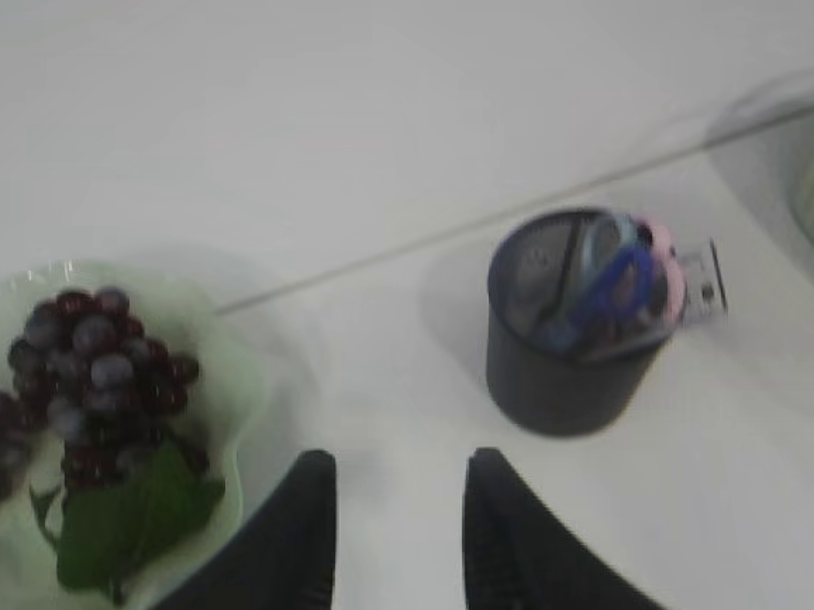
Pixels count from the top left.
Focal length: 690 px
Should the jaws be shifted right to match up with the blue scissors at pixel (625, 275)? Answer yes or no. yes
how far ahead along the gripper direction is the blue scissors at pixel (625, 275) The gripper's remaining advance to be level with the blue scissors at pixel (625, 275) is 0.172 m.
